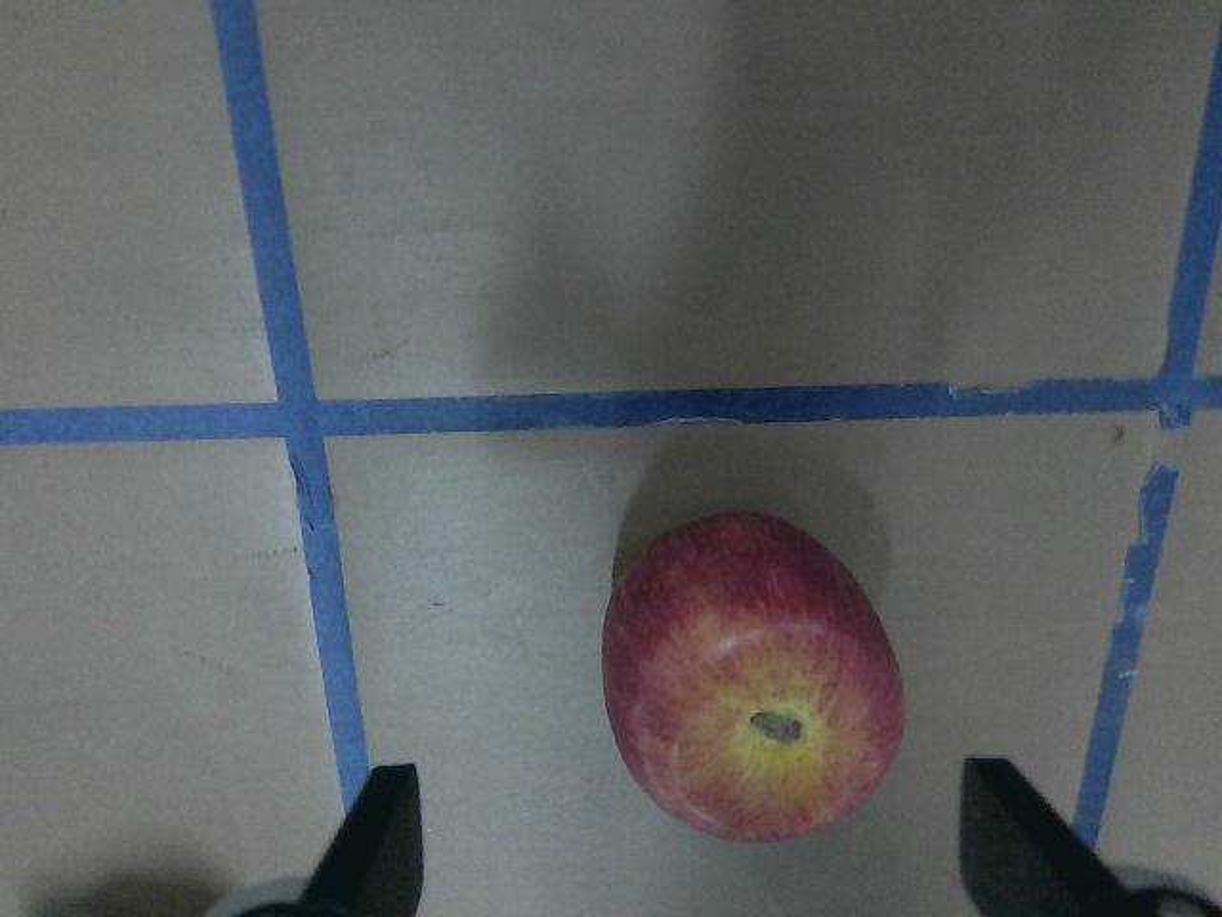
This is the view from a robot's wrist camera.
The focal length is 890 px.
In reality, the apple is 6.9cm wide.
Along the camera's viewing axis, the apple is 20.0cm out.
